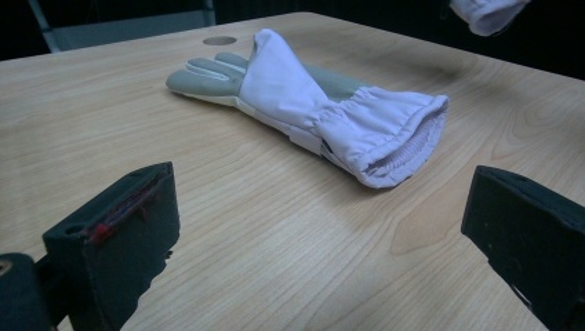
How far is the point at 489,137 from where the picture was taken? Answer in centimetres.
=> 24.3 centimetres from the camera.
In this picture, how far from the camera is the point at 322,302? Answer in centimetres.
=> Somewhere near 13.2 centimetres.
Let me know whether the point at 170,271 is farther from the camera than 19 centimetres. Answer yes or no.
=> no
